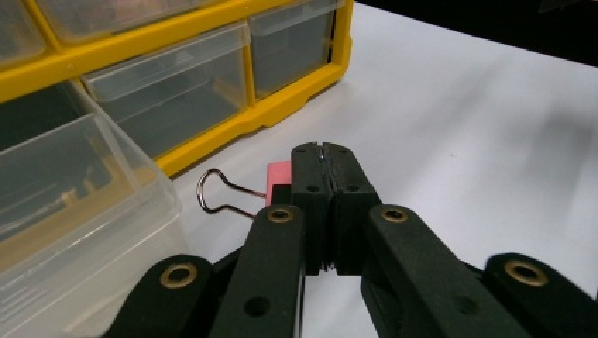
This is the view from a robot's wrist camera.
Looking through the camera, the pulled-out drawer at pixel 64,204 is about 6.8 inches away.
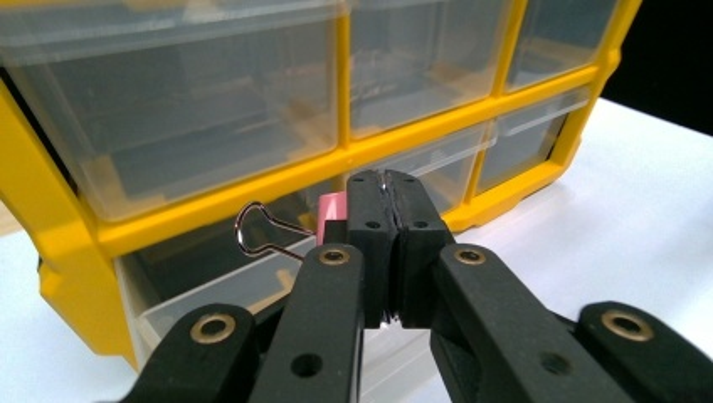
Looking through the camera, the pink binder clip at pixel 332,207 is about 4.6 inches away.
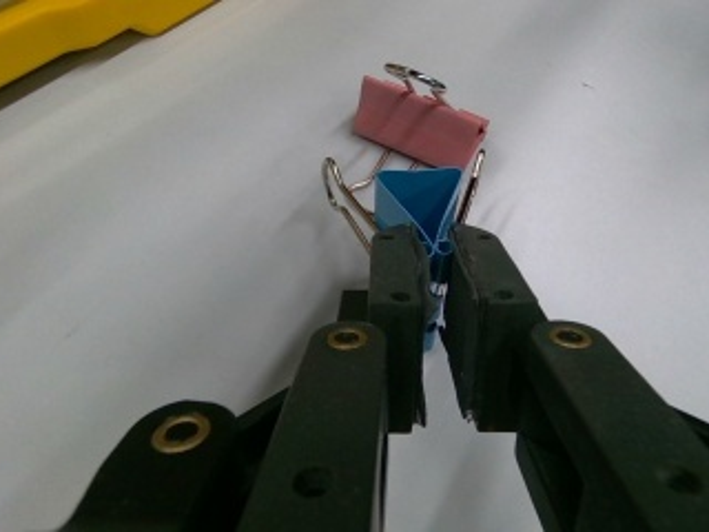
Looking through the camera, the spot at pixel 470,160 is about 6.6 inches away.
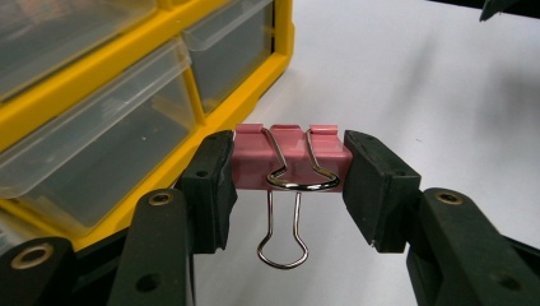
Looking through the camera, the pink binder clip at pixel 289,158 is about 3.5 inches away.
